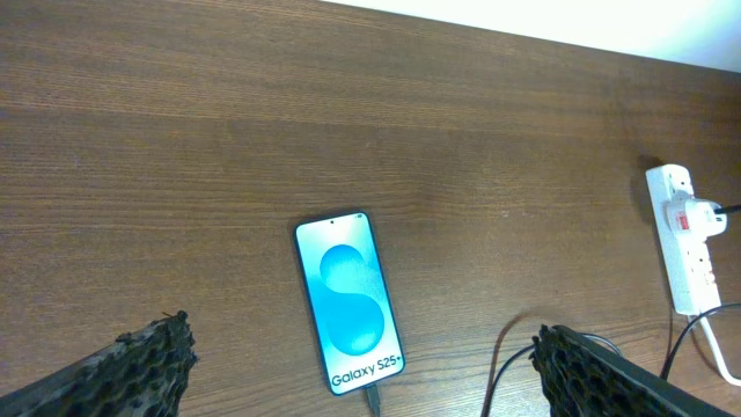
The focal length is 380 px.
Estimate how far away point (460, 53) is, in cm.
47.1
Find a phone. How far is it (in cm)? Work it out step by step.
Location: (340, 264)
Endpoints: (329, 218), (369, 384)
Size in the image = sqrt((369 - 329)^2 + (384 - 218)^2) = 171 px
Actual size ≈ 15.6 cm
Depth = focal length * actual size / size in the image = 380 * 15.6 / 171 = 34.7 cm
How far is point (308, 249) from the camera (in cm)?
34.8
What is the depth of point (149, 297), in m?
0.305
